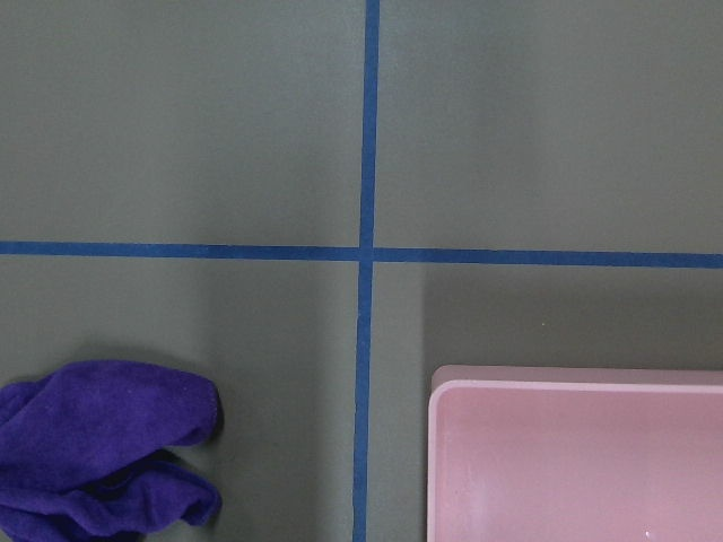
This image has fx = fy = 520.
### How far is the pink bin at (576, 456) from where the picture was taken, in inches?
It's 14.3 inches away.

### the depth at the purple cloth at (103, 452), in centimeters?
About 35.1 centimeters from the camera.

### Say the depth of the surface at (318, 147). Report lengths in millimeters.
About 382 millimeters from the camera.

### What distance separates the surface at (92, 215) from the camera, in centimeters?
Close to 39.1 centimeters.

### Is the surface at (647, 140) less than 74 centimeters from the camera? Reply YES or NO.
YES.

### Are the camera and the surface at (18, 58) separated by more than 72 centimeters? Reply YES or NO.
NO.

